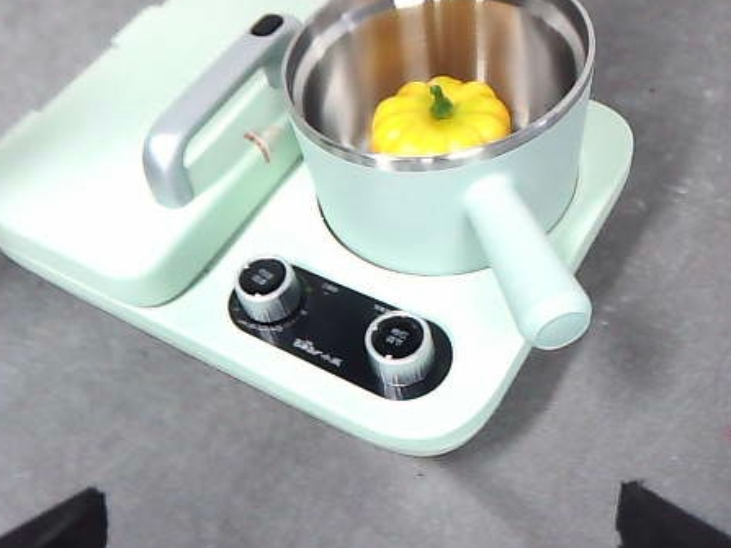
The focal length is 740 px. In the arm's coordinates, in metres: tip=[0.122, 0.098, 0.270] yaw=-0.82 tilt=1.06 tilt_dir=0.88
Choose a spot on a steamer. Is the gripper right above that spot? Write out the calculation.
Steamer: at (455, 188)
Spot straight below the gripper: below the image
Offset right in the image ≈ 0.017 m
Offset up in the image ≈ 0.215 m
Image right, in the arm's axes = (cos(yaw), sin(yaw)) = (cos(-0.82), sin(-0.82)) = (0.682, -0.731)
Image up, in the arm's axes = (-sin(yaw), cos(yaw)) = (0.731, 0.682)
Move = offset right · image right + offset up · image up = 0.017 · (0.682, -0.731) + 0.215 · (0.731, 0.682) = (0.169, 0.134) m
Goal = tip + move = (0.122, 0.098) + (0.169, 0.134) = (0.291, 0.232) m
Distance to move = √(0.169² + 0.134²) = 0.216 m
Lined up (within 0.02 m)? 0.216 ≥ 0.02, so no
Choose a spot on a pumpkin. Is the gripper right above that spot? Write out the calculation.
Pumpkin: at (442, 116)
Spot straight below the gripper: below the image
Offset right in the image ≈ 0.015 m
Offset up in the image ≈ 0.268 m
Image right, in the arm's axes = (cos(yaw), sin(yaw)) = (cos(-0.82), sin(-0.82)) = (0.682, -0.731)
Image up, in the arm's axes = (-sin(yaw), cos(yaw)) = (0.731, 0.682)
Move = offset right · image right + offset up · image up = 0.015 · (0.682, -0.731) + 0.268 · (0.731, 0.682) = (0.206, 0.172) m
Goal = tip + move = (0.122, 0.098) + (0.206, 0.172) = (0.328, 0.270) m
Distance to move = √(0.206² + 0.172²) = 0.268 m
Lined up (within 0.02 m)? 0.268 ≥ 0.02, so no
